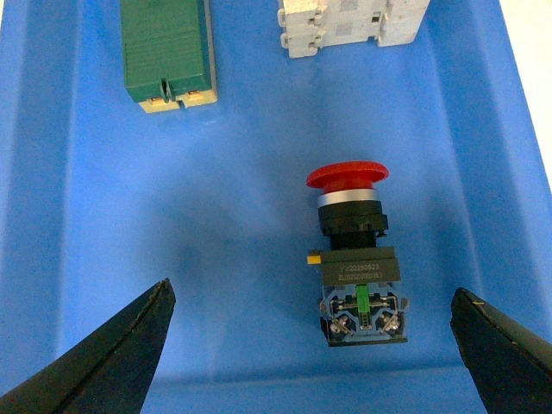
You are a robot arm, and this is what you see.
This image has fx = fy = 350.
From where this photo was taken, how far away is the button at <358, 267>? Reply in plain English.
The button at <358, 267> sits 14.4 cm from the camera.

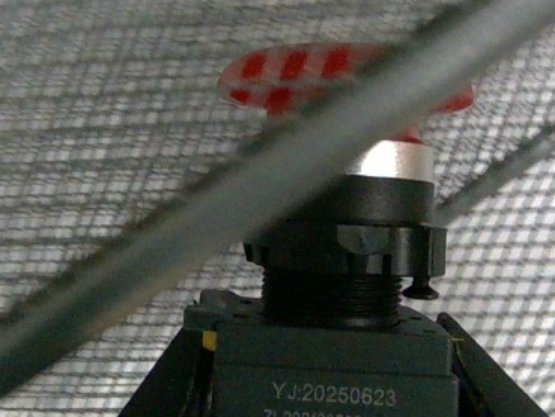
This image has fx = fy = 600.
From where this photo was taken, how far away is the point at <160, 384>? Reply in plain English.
The point at <160, 384> sits 7.9 cm from the camera.

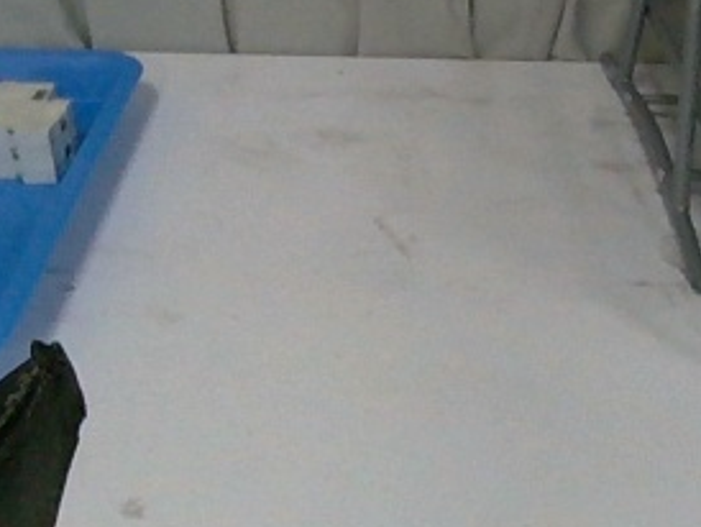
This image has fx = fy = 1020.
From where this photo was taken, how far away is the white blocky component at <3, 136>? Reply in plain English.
The white blocky component at <3, 136> sits 58.7 cm from the camera.

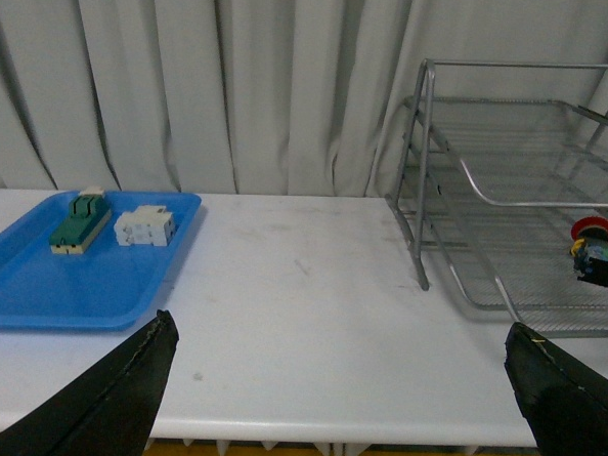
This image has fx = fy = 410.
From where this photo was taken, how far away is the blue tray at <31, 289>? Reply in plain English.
The blue tray at <31, 289> sits 51.5 cm from the camera.

